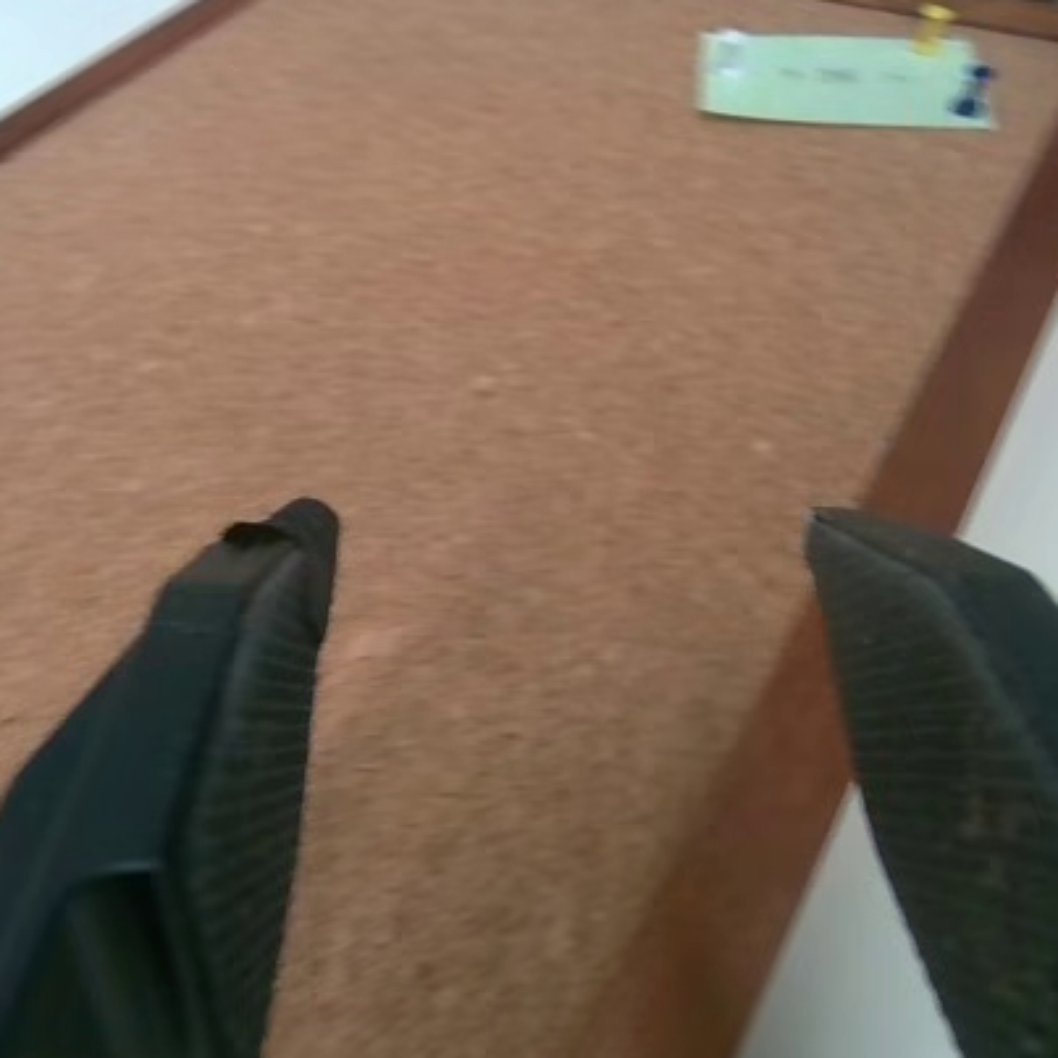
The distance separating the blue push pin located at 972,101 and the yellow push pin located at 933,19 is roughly 4.8 cm.
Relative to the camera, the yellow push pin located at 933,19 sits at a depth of 30.9 cm.
